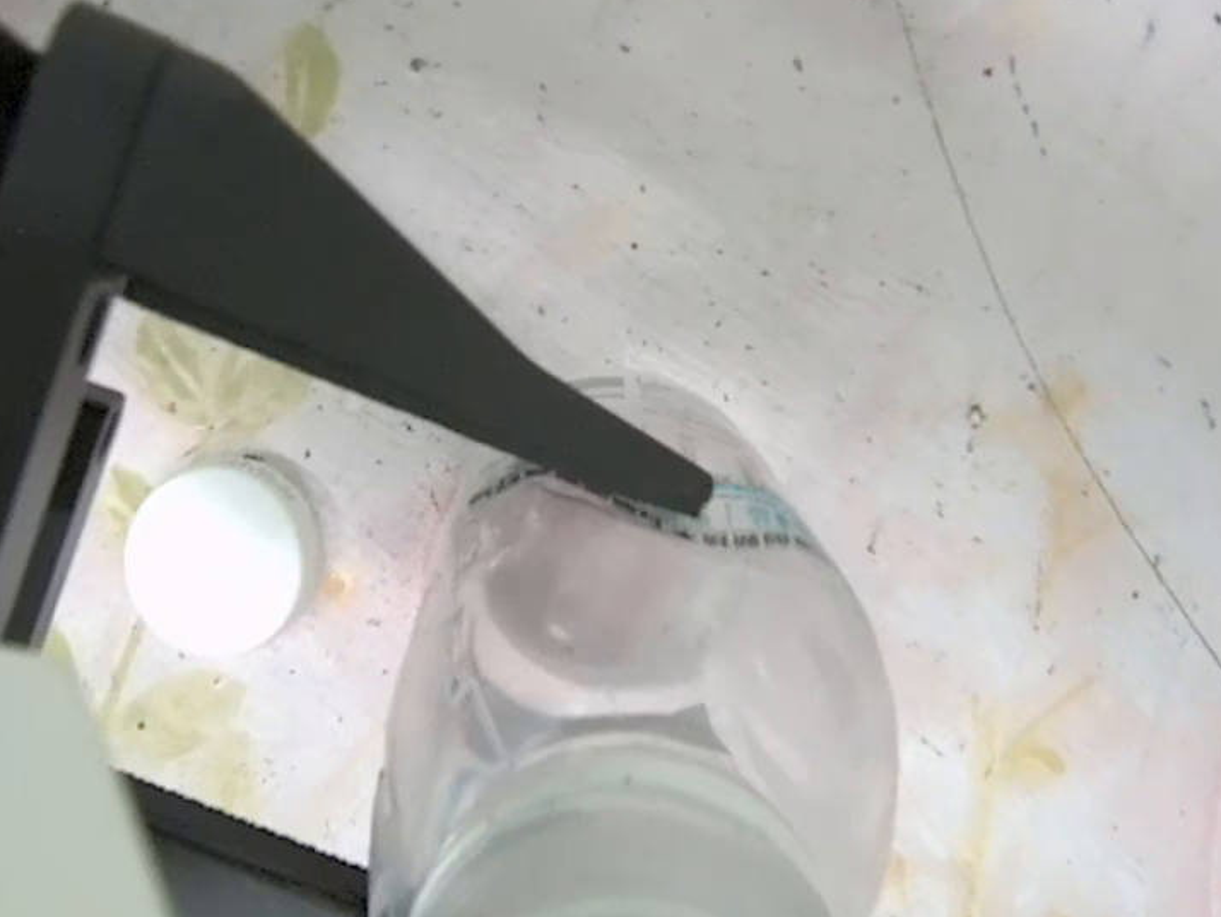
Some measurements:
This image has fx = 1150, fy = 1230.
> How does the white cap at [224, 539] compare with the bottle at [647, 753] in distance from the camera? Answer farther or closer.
farther
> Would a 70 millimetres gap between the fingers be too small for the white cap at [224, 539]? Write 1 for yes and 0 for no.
0
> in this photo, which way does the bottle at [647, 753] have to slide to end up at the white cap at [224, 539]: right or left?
left
